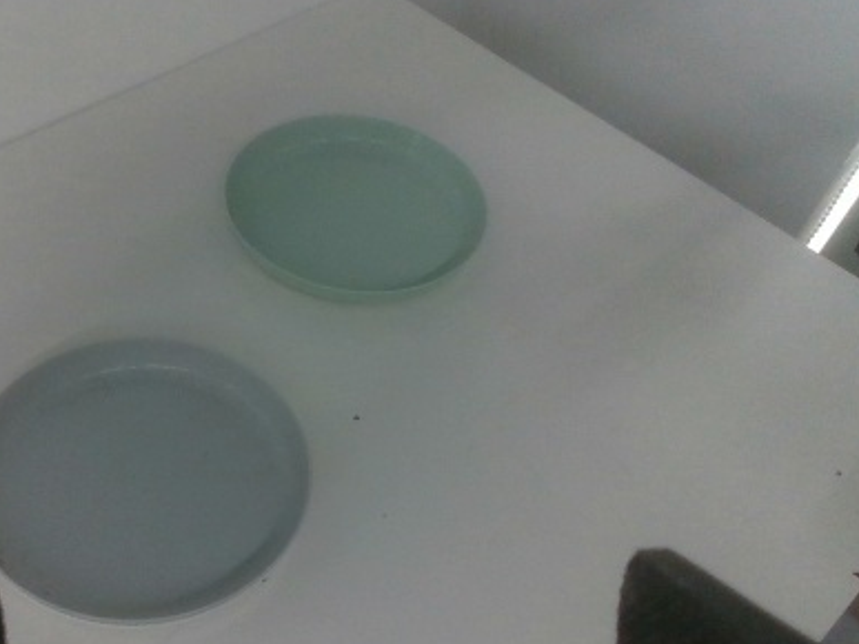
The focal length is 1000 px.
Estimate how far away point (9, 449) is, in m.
0.560
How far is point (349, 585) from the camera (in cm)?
53.0
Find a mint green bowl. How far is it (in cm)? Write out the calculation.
Pixel: (354, 196)
Endpoints: (227, 208), (484, 208)
Size in the image = 484 − 227 = 257 px
Actual size ≈ 17.9 cm
Distance = focal length × actual size ÷ size in the image = 1000 × 17.9 ÷ 257 = 69.6 cm
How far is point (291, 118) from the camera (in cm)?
76.7
